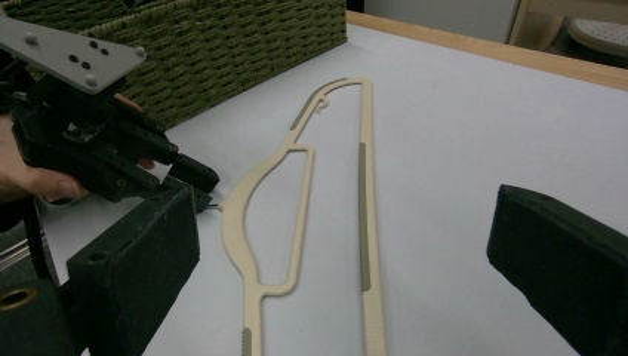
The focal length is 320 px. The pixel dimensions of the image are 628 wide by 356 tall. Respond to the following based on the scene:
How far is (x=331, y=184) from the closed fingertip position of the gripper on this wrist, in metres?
0.166

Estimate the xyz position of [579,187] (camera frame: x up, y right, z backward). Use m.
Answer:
(-0.007, 0.204, -0.244)

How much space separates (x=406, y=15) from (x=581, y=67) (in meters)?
1.295

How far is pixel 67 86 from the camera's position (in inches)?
8.24

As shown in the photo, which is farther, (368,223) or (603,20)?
(603,20)

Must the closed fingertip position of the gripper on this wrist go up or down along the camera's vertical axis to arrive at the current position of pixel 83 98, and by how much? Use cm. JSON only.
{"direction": "up", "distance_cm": 6.1}

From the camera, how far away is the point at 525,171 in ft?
0.860

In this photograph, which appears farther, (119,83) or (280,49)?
(280,49)

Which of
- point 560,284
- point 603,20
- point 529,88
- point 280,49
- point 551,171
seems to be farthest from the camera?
point 603,20

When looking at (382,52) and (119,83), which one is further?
(382,52)

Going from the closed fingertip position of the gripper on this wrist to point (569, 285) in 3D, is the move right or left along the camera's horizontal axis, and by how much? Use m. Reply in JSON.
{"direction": "right", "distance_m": 0.047}

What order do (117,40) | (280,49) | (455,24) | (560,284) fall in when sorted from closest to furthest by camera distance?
1. (560,284)
2. (117,40)
3. (280,49)
4. (455,24)

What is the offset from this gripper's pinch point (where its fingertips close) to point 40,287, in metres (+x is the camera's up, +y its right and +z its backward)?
(-0.013, -0.057, 0.056)

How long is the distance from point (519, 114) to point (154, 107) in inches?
14.90

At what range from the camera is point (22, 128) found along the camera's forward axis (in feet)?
0.669

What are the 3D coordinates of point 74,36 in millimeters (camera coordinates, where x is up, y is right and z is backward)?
(92, -155, -208)

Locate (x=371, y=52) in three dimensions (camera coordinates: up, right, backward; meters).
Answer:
(0.178, 0.082, -0.456)

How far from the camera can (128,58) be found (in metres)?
0.226

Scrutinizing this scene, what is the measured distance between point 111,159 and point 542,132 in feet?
1.192

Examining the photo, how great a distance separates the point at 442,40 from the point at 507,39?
3.420 feet

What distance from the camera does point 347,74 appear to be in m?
0.417

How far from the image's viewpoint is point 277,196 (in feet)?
0.905

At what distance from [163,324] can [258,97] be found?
277 millimetres

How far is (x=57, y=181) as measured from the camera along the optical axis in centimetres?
21.7

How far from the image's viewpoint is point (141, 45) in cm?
31.6

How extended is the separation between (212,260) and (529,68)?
402mm

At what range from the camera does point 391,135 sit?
12.47 inches
